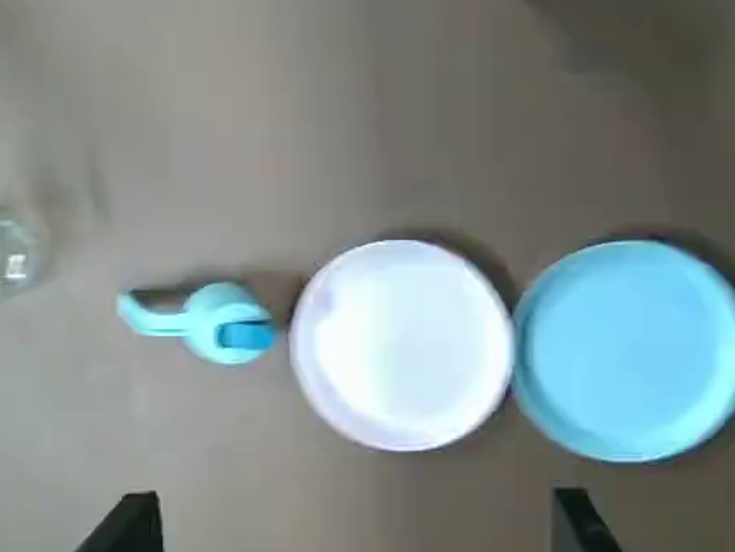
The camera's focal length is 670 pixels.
<question>How far forward along the gripper's pointing direction does the lid sit relative to the gripper's fingertips? Round it.</question>
<answer>0.38 meters.</answer>
<question>The lid right of the gripper?</question>
<answer>No.</answer>
